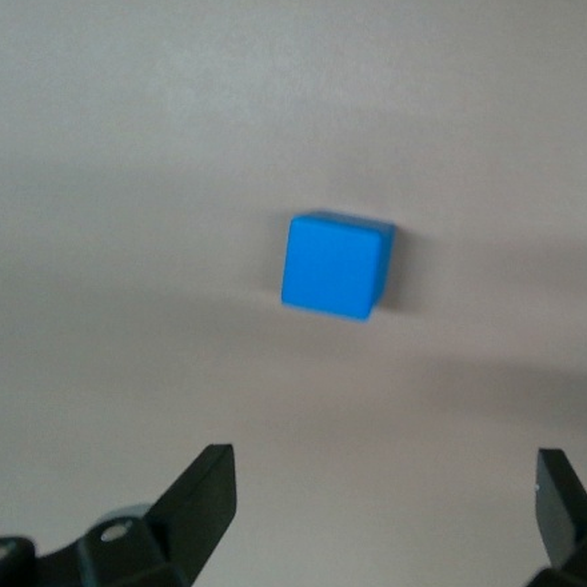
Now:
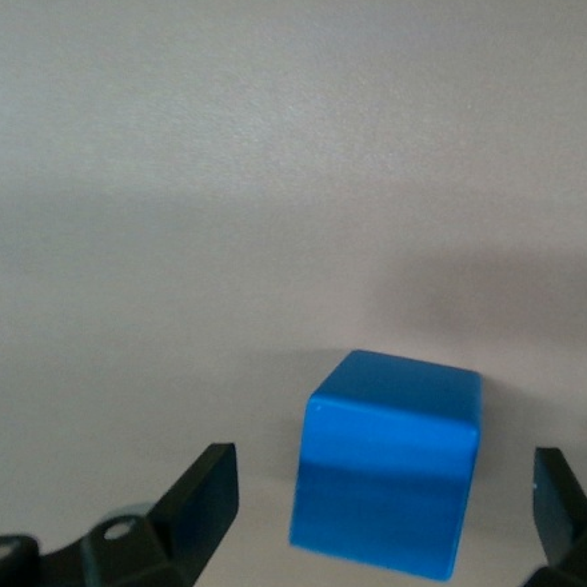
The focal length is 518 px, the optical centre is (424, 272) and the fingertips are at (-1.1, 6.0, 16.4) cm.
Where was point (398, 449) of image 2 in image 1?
[340, 248]
